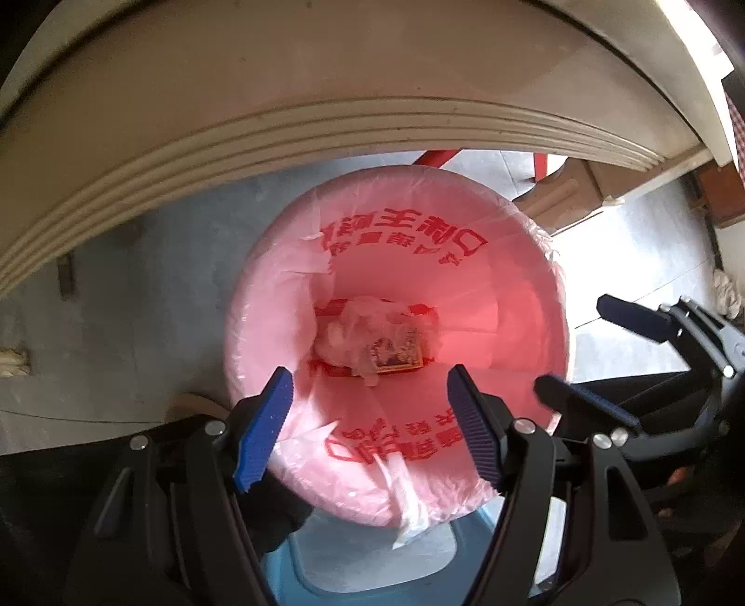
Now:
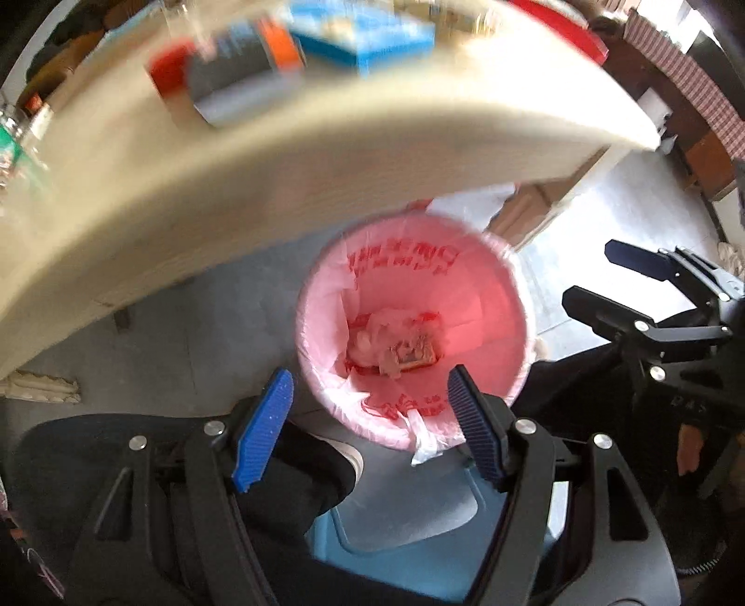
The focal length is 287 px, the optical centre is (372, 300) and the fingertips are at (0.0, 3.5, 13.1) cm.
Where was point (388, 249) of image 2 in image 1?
[384, 222]
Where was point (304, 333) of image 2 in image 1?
[240, 335]
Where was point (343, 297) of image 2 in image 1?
[310, 283]
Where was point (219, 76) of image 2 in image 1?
out of view
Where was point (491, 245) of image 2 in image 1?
[537, 240]
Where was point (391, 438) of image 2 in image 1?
[366, 513]
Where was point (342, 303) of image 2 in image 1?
[308, 291]
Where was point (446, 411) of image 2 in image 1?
[439, 457]
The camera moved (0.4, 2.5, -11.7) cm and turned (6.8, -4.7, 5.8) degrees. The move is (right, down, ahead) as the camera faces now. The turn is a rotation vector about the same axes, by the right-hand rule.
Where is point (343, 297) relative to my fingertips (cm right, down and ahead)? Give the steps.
Same point in image 1: (310, 283)
Lens distortion: small
With the camera's turn undone = (310, 283) rotated by (-6.8, 4.7, -5.8) degrees = (335, 322)
Shift in y = 322 - 297 = 25 px
Pixels from centre = 322 - 300 = 22 px
Depth = (focal length * move down - pixels from centre * move ahead) / shift = (287 * 2.5 - 22 * (-11.7)) / 25 = (717.5 - (-257.4)) / 25 = 974.9 / 25 = 39.0 cm
Right of the camera = (x - centre x) * depth / focal length = (343 - 372) * 39.0 / 287 = -3.9 cm
Down from the camera = (y - centre y) * depth / focal length = (297 - 300) * 39.0 / 287 = -0.4 cm
From the fingertips = (right, down, depth) - fingertips = (-3.9, -0.4, 39.0) - (0.0, 3.5, 13.1) = (-3.9, -3.9, 25.9) cm
Between the fingers? no
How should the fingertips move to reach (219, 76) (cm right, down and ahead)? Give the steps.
Same point in image 1: out of view, so can't triangulate
Depth ≈ 7.8 cm
Right of the camera ≈ -6.4 cm
Down from the camera ≈ -9.3 cm
From the fingertips = (right, down, depth) - fingertips = (-6.4, -9.3, 7.8) - (0.0, 3.5, 13.1) = (-6.4, -12.8, -5.3) cm
Between the fingers? no
